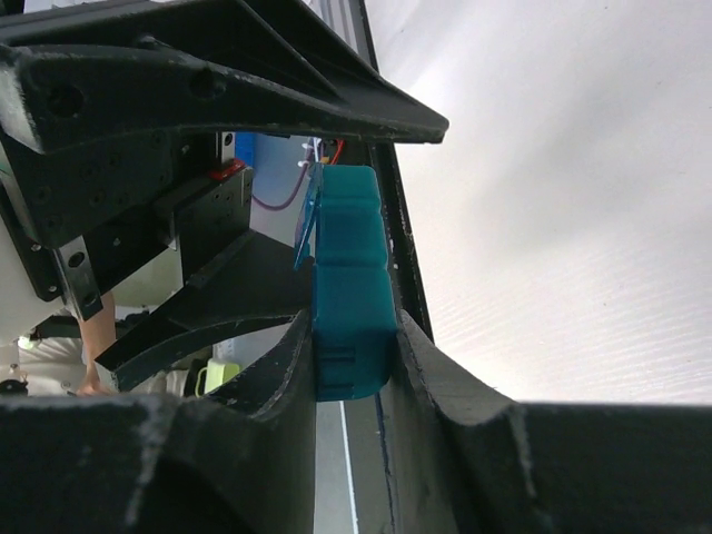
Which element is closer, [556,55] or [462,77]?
[556,55]

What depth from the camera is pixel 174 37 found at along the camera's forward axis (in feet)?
0.397

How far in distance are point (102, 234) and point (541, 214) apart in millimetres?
279

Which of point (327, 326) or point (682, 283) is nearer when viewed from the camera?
point (327, 326)

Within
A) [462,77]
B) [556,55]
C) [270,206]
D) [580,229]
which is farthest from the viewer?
[270,206]

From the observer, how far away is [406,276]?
43.8 cm

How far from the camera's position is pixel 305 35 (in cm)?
15.3

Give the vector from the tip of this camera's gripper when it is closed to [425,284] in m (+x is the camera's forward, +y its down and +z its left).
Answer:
(0.260, -0.003, -0.062)

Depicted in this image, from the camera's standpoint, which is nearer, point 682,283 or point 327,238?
point 327,238

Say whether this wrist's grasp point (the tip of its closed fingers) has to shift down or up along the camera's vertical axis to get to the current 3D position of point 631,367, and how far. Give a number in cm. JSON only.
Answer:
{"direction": "down", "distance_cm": 4.1}

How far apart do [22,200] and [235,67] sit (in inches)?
2.82

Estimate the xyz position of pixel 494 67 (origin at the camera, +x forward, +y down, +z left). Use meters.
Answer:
(0.376, -0.176, -0.116)

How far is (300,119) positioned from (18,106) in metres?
0.067

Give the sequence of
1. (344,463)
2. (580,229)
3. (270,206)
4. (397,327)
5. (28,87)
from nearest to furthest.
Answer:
(28,87), (397,327), (580,229), (344,463), (270,206)

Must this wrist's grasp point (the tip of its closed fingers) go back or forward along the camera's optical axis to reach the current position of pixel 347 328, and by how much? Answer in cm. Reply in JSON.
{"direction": "back", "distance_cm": 3.5}

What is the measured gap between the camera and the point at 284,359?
98 millimetres

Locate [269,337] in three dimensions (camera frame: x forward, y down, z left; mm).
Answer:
(671, 105, 141)

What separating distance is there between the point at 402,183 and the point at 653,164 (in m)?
0.243

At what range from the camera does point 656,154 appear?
10.21 inches

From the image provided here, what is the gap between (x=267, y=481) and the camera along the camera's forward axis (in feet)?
0.202

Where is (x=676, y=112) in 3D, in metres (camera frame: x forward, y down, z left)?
(0.253, -0.092, -0.186)

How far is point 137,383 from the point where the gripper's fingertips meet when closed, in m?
0.097

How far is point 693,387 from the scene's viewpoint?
0.228 m

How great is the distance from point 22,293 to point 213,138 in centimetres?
9.1

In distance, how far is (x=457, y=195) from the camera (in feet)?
1.283

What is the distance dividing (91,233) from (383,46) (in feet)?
1.547

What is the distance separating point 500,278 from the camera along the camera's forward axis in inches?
13.42
